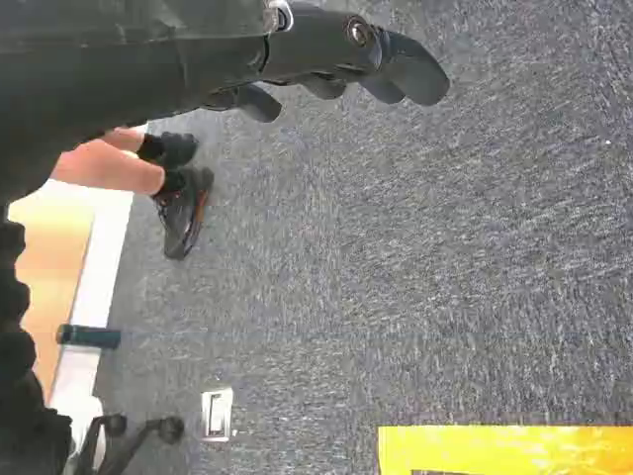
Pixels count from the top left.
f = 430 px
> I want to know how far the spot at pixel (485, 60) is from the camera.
around 0.613 meters
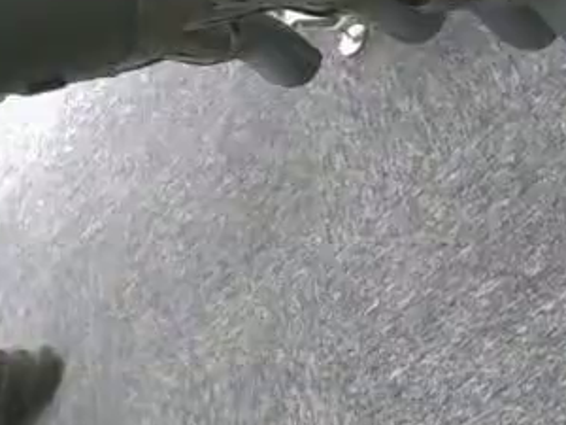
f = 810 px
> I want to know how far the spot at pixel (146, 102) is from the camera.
around 1.419 meters
